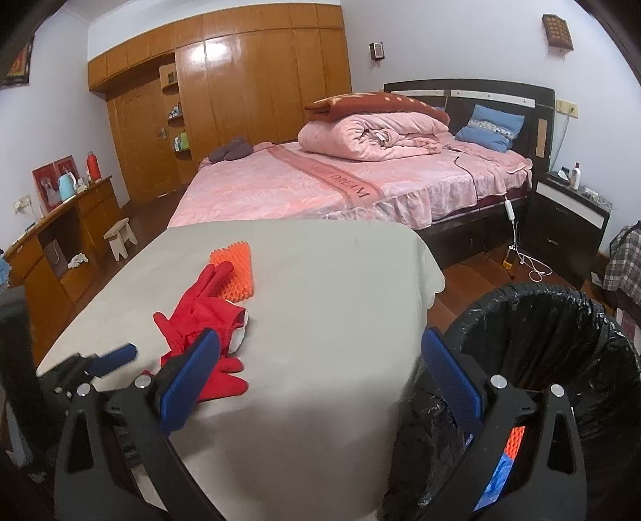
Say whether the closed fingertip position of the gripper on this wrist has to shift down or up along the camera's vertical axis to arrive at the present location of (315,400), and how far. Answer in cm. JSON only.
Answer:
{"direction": "down", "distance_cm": 7.9}

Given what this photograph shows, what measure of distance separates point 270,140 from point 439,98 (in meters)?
2.14

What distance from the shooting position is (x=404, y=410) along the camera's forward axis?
15.1 centimetres

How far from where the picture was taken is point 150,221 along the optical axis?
2.24 meters

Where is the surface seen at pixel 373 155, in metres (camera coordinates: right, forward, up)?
(0.231, 1.005, 0.476)

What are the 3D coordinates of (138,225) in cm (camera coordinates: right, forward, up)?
(-208.7, 219.3, 41.8)

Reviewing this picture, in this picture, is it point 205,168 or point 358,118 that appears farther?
point 205,168

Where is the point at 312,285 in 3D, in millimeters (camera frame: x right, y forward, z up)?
(-12, 308, -29)

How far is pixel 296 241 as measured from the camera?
0.39 m

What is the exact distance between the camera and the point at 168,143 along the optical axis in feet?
8.97

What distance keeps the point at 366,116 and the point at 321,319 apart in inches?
40.26

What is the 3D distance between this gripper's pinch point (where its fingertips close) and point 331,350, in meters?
0.11

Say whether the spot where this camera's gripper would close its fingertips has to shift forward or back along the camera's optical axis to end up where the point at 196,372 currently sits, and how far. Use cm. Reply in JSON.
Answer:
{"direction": "back", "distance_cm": 4.9}

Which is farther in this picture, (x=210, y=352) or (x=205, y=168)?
(x=205, y=168)

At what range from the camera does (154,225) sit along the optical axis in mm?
2096

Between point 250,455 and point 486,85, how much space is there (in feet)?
6.99

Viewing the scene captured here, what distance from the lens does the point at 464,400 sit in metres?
0.07

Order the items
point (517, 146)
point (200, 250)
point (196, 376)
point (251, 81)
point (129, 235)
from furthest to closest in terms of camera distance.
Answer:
point (251, 81), point (129, 235), point (517, 146), point (200, 250), point (196, 376)

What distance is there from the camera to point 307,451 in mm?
145

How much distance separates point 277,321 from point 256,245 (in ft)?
0.58

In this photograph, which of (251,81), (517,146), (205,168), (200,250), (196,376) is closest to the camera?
(196,376)

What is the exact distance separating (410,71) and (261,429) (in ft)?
9.00

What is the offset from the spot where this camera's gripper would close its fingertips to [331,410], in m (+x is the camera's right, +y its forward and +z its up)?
(0.006, 0.045, -0.084)

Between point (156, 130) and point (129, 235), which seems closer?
point (129, 235)

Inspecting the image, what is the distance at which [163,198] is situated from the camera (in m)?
2.96

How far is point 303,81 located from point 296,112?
1.520 feet

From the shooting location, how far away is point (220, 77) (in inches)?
86.45
